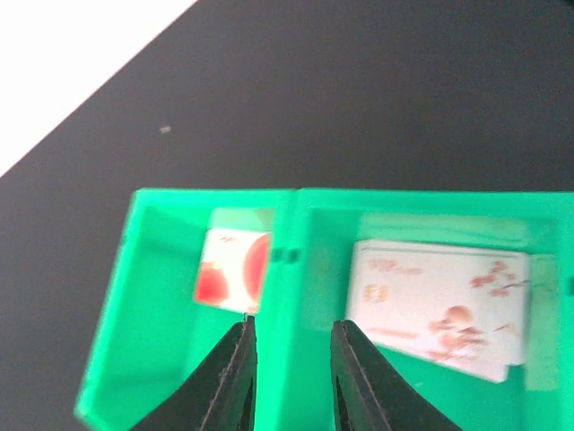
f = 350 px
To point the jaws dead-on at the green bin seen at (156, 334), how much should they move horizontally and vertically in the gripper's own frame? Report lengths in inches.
3.7 to the left; 4.3 down
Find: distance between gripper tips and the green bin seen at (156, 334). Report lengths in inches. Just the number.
7.2
